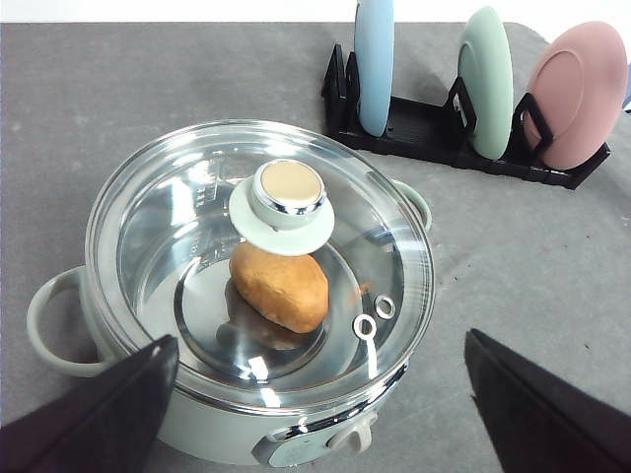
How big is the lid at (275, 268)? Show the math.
Real size ~ 24.1 cm
Edge pixels: (85, 247), (433, 287)
Apparent size = sqrt((433 - 85)**2 + (287 - 247)**2) = 350 px
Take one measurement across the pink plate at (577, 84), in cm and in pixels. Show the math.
Real size ~ 17.3 cm
Edge pixels: (567, 29), (593, 153)
Apparent size = sqrt((593 - 567)**2 + (153 - 29)**2) = 127 px
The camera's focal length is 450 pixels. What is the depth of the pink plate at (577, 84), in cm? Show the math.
Depth = focal length * real size / apparent size = 450 * 17.3 / 127 = 61.3 cm
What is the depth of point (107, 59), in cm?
61.2
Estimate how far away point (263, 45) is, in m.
0.732
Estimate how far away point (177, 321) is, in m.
0.369
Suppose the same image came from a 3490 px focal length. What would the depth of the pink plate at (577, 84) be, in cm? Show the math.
Depth = focal length * real size / apparent size = 3490 * 17.3 / 127 = 475.4 cm
